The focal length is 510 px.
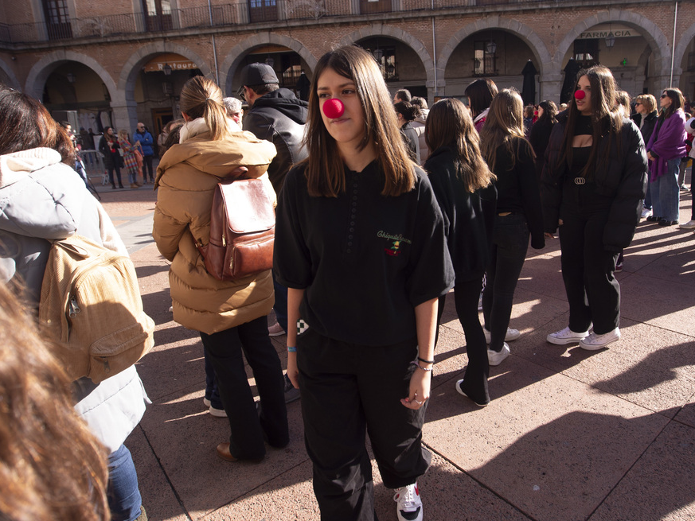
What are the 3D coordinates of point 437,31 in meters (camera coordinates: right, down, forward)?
(3.86, -9.82, 22.23)

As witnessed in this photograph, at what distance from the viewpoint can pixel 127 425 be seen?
2.10 m

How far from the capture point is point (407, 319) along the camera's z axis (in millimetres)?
1899

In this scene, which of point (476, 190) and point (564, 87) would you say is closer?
point (476, 190)

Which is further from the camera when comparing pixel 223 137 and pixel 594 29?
pixel 594 29

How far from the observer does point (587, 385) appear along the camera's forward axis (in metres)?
3.54

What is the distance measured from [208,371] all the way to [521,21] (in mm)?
22922

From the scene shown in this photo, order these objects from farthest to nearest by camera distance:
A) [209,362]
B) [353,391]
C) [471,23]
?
[471,23], [209,362], [353,391]

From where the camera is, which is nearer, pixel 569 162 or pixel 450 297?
pixel 569 162

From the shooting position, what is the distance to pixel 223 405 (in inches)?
121

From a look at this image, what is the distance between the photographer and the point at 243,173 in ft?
8.55

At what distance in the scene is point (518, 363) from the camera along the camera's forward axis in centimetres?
394

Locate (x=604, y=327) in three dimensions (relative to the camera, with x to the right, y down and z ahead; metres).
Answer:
(2.00, 0.52, 3.95)

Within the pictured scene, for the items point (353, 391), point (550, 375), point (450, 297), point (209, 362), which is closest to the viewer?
point (353, 391)

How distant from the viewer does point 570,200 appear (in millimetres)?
3897

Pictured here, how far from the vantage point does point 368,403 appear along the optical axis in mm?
1953

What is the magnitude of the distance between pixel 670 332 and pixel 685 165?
699 centimetres

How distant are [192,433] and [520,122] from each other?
120 inches

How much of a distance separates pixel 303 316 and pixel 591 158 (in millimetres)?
2687

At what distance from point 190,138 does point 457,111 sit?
1.49 meters

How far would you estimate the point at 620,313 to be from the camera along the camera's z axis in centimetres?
473

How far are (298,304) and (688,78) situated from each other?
3402 centimetres

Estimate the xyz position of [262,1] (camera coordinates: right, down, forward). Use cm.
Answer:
(-394, -1199, 2402)
